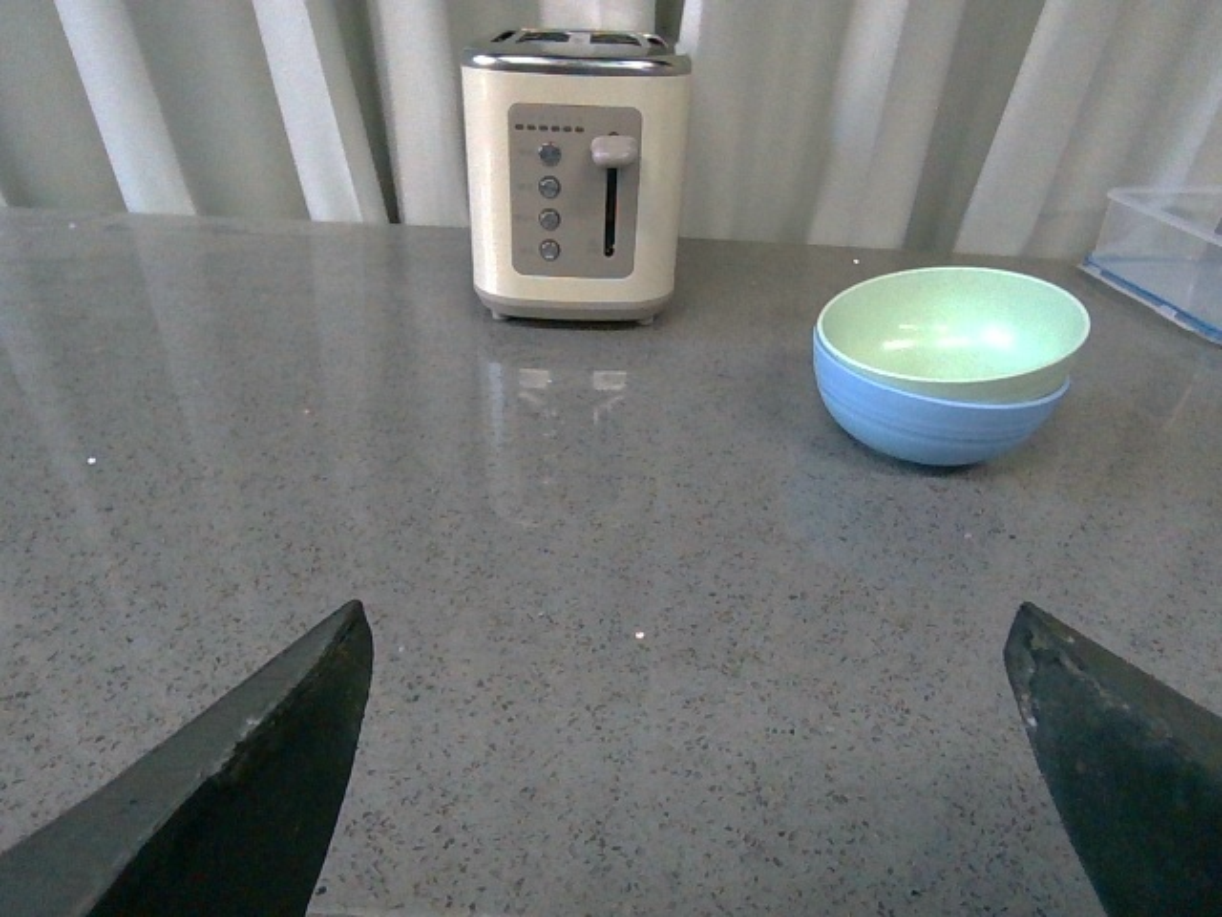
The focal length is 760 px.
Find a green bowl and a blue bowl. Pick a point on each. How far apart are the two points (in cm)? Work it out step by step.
Green bowl: at (986, 335), depth ≈ 45.3 cm
Blue bowl: at (913, 428), depth ≈ 38.2 cm
Gap across the image ≈ 9.4 cm
Depth gap = 45.3 − 38.2 = 7.1 cm
Straight-line distance = √(gap across the image² + depth gap²) = √(9.4² + 7.1²) = 11.8 cm
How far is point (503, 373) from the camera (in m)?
0.50
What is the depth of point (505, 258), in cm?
52.7
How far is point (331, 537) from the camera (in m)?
0.35
